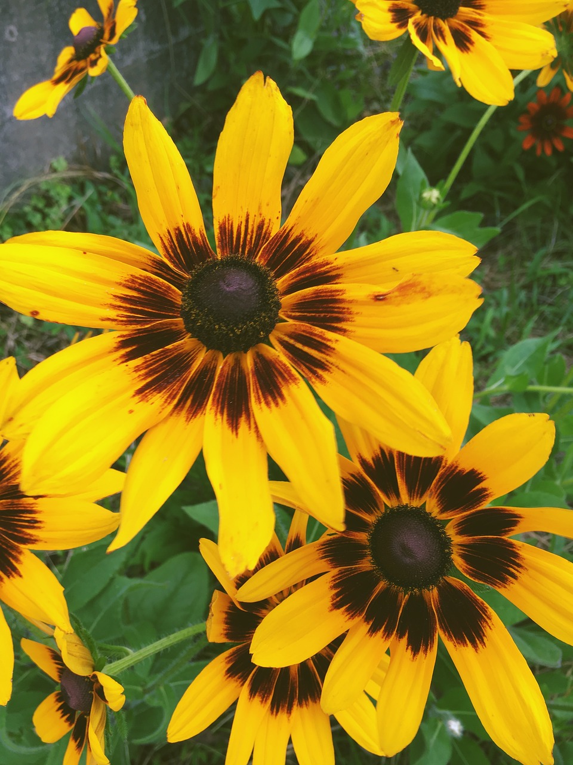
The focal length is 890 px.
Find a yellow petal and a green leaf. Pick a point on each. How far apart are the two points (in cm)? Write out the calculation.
Yellow petal: at (237, 470), depth ≈ 16.7 cm
Green leaf: at (172, 593), depth ≈ 27.1 cm
Difference across the image ≈ 5.4 cm
Depth difference = 27.1 - 16.7 = 10.4 cm
Total distance = √(difference across the image² + depth difference²) = √(5.4² + 10.4²) = 11.7 cm
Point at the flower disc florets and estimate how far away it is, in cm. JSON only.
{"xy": [230, 305], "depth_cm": 17.7}
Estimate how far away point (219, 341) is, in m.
0.18
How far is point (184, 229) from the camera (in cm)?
18.8
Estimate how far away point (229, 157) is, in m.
0.18
